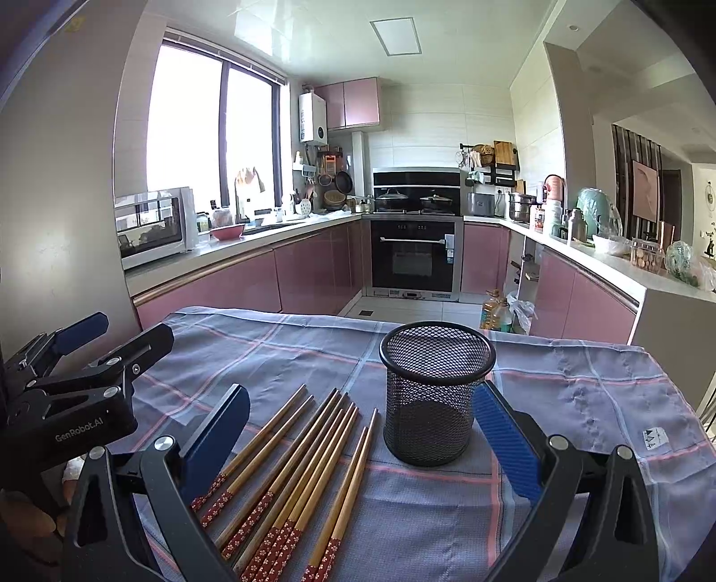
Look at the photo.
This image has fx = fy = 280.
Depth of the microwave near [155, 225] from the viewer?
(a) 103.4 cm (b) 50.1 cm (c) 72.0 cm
c
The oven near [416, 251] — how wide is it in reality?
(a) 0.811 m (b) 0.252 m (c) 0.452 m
a
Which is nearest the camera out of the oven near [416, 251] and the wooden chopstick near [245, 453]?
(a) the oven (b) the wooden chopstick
b
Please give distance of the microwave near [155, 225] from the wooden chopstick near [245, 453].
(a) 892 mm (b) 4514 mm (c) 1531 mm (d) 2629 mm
a
